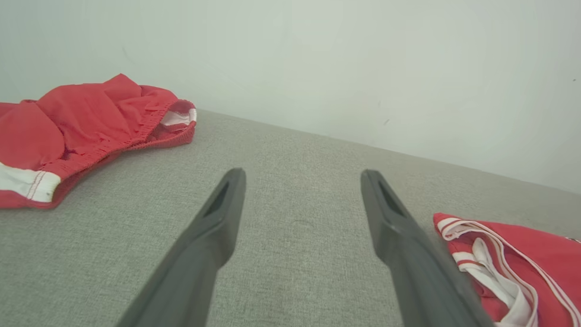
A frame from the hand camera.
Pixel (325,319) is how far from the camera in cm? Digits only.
20.0
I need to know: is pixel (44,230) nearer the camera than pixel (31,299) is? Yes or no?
No
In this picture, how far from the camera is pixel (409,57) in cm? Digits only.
59.5
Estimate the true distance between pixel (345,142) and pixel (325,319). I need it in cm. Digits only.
31.8
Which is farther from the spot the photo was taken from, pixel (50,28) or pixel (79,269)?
pixel (50,28)
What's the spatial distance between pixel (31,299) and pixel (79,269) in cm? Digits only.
3.1
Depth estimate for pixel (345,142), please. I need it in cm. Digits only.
47.4
